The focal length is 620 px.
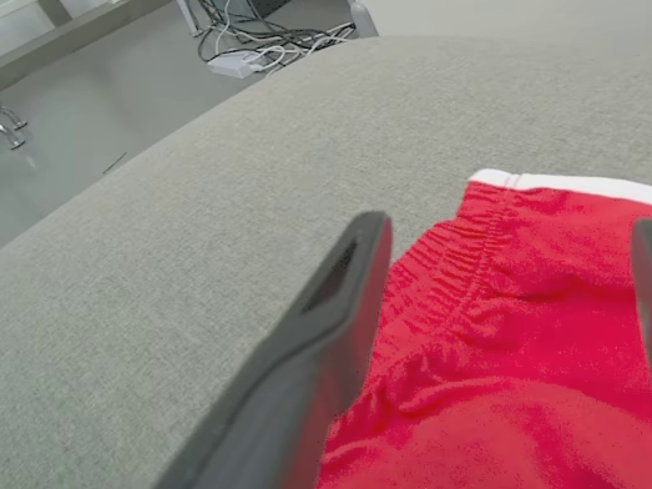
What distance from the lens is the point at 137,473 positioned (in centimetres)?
25.3

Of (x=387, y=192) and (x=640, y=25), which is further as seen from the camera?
(x=640, y=25)

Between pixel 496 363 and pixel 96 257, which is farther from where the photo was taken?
pixel 96 257

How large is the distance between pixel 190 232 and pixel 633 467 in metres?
0.300

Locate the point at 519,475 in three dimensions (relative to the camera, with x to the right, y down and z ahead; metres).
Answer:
(0.039, 0.049, 0.125)

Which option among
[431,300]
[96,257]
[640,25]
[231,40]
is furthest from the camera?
[231,40]

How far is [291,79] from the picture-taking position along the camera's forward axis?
0.547 m

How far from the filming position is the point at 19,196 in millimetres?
1802

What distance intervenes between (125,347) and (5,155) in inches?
76.51

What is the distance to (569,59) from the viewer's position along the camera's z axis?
37.5 centimetres

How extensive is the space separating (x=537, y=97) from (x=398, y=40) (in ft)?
0.772

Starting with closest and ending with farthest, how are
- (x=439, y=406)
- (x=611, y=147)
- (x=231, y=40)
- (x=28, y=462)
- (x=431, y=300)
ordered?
1. (x=439, y=406)
2. (x=431, y=300)
3. (x=611, y=147)
4. (x=28, y=462)
5. (x=231, y=40)

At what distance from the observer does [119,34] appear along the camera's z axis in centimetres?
243.8

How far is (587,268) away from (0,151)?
2.188 meters

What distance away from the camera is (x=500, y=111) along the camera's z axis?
340 mm

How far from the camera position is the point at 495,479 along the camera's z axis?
0.418ft

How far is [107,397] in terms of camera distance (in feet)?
0.975

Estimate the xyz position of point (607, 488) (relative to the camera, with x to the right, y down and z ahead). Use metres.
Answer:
(0.055, 0.049, 0.115)

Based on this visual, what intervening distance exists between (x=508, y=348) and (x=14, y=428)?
0.794 feet

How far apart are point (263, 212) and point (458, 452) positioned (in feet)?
0.780

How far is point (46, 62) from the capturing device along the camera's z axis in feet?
8.037

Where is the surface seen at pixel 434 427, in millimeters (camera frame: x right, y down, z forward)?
(25, 43, 147)

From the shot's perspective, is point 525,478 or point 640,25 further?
point 640,25
